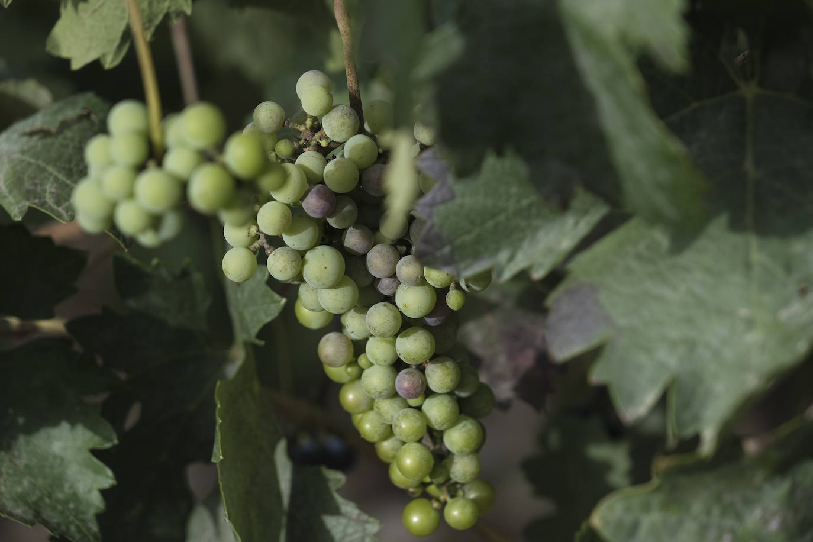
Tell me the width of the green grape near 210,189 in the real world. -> roughly 12 millimeters
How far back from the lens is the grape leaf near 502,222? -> Maybe 294 millimeters.
